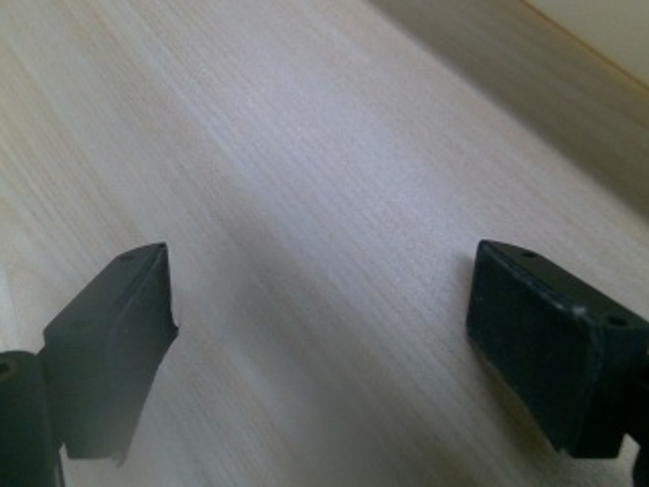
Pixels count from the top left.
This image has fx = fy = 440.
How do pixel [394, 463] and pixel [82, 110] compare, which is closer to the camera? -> Pixel [394, 463]
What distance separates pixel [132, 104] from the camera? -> Around 13.1 cm
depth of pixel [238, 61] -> Around 13.0 cm
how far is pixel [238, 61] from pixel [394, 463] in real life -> Around 11.7 cm
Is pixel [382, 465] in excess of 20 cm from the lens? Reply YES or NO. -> NO
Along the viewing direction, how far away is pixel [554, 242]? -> Around 11.2 cm
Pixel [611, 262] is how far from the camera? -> Around 11.0 cm
